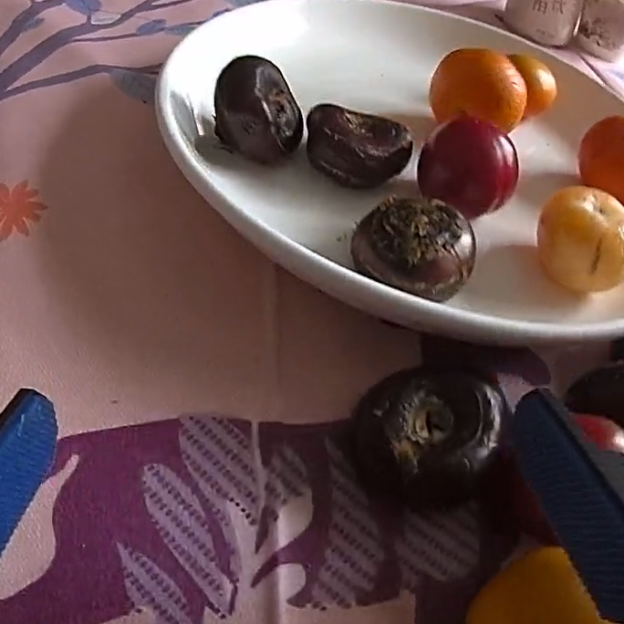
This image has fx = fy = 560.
Image question: is the white plate at pixel [358, 53] up or down from the red fruit at pixel [470, 161]? -> up
Which side of the image would the red fruit at pixel [470, 161] move toward on its way to the dark fruit at pixel [353, 148], the left or the right? -> left
To reach the white plate at pixel [358, 53], which vertical direction in the picture must the dark fruit at pixel [353, 148] travel? -> up
From what you can see, is the dark fruit at pixel [353, 148] narrow enough to fit between fingers opened to 0.03 m? Yes or no? -> no
Going by the photo, to move the white plate at pixel [358, 53] to where the red fruit at pixel [470, 161] is, would you go right or left? -> right
